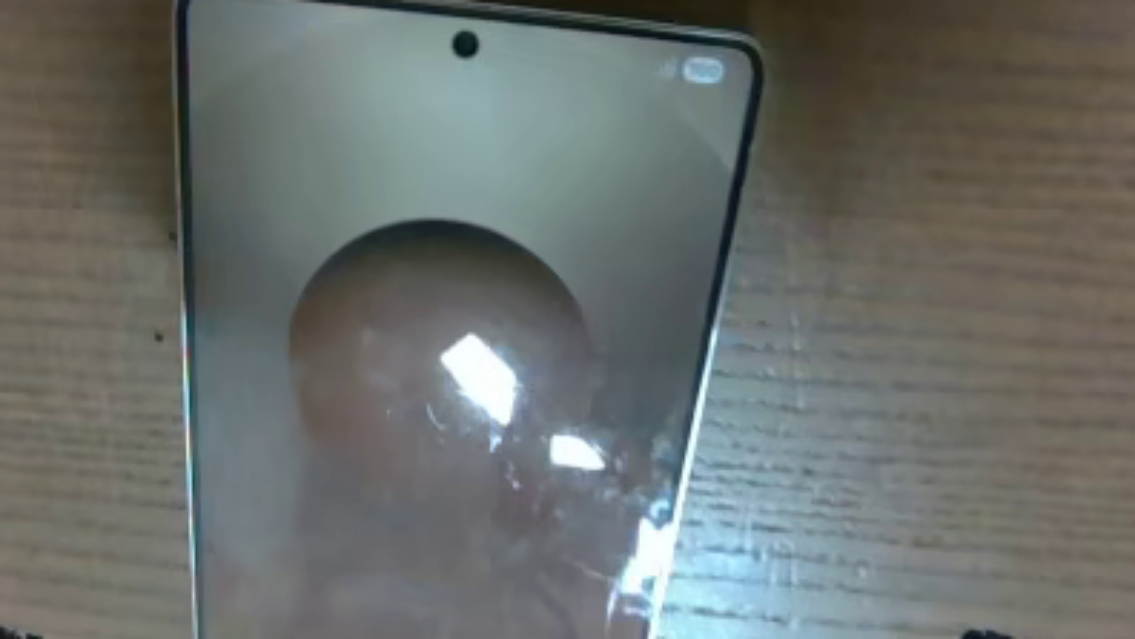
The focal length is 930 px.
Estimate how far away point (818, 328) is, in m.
0.140
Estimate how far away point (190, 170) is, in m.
0.127
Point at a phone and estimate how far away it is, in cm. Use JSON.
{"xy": [462, 161], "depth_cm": 12.4}
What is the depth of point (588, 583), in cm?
14.8
